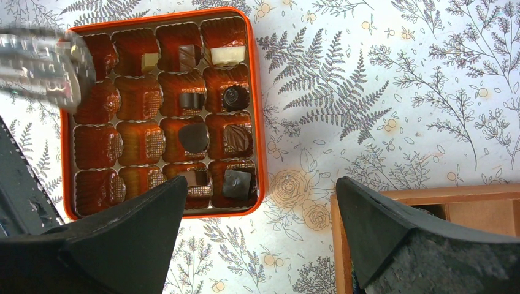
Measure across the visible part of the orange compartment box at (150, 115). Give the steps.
True size ≈ 18.8 cm
Edges: (61, 120), (261, 110)
Apparent size = √((261 − 61)² + (120 − 110)²) = 200 px
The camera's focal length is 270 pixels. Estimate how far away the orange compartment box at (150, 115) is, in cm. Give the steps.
Depth = focal length × true size ÷ apparent size = 270 × 18.8 ÷ 200 = 25.4 cm
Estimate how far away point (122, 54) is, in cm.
26.3
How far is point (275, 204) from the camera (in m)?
0.28
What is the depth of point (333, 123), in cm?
27.8
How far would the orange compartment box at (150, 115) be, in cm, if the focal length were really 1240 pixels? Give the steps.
Depth = focal length × true size ÷ apparent size = 1240 × 18.8 ÷ 200 = 116.6 cm
